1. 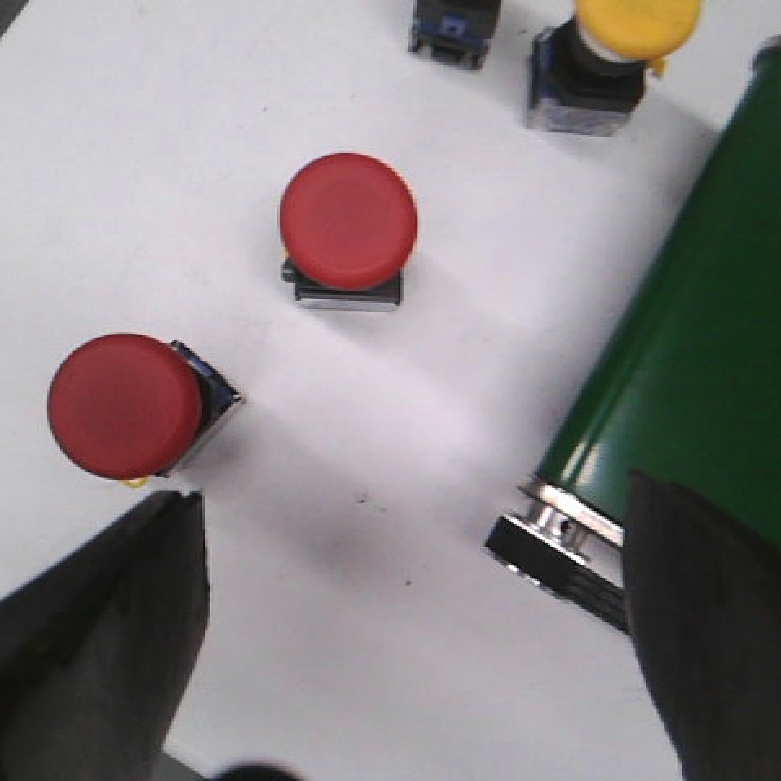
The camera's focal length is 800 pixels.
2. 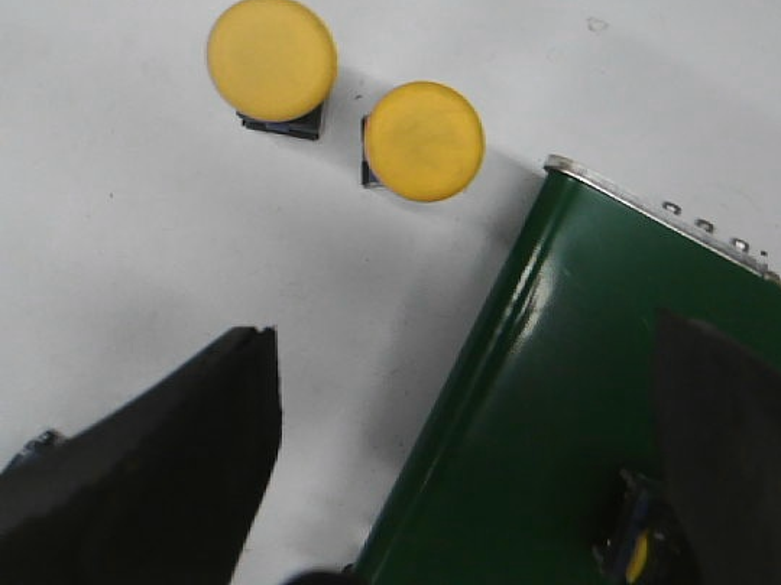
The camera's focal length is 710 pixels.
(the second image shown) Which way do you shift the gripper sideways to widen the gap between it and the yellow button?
Right.

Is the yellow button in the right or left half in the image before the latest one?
Right.

